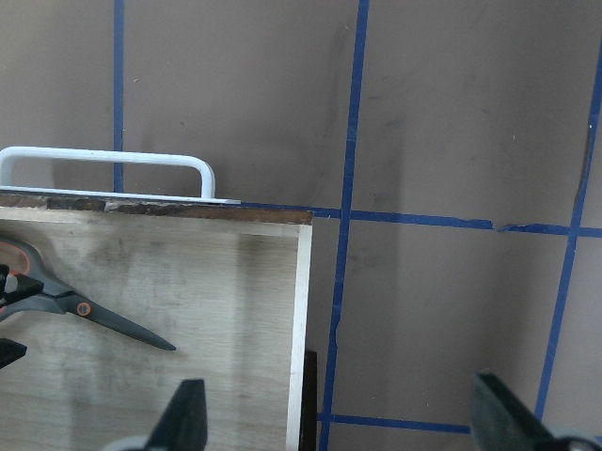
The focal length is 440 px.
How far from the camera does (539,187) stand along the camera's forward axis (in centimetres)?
43.9

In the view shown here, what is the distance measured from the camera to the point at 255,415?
364mm

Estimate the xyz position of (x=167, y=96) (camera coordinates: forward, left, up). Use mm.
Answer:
(441, 136, 133)

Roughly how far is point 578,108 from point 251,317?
370mm

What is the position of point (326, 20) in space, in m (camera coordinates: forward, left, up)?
(0.421, -0.024, 0.200)

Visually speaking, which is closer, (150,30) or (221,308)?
(221,308)

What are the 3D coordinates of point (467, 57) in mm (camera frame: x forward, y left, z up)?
(420, -160, 164)

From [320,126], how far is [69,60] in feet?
0.860

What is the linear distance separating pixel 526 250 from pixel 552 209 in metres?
0.048

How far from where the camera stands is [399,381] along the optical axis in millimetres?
483

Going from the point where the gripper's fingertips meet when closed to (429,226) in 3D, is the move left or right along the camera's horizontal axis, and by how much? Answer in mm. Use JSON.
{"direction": "right", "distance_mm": 119}

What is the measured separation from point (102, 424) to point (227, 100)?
317mm

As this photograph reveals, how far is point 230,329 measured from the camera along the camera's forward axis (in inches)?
14.11

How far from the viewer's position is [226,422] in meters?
0.364

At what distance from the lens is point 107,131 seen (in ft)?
1.476

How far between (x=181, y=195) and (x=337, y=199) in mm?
163

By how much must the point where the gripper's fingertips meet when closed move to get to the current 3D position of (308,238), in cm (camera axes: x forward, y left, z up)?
(14.6, 0.8, 5.0)

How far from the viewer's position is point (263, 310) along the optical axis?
0.357 meters

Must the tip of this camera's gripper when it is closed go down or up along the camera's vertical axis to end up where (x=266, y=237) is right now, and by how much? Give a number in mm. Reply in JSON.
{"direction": "up", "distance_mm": 50}

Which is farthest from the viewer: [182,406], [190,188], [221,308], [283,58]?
[190,188]

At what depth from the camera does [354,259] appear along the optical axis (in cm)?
46.1

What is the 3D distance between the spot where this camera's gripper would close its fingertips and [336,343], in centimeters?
32.6

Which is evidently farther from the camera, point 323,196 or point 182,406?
point 323,196

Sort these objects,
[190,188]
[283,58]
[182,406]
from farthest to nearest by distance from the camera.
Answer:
[190,188], [283,58], [182,406]

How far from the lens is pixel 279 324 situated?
35.8cm

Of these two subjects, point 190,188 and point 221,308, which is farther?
point 190,188

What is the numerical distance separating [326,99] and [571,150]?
248mm
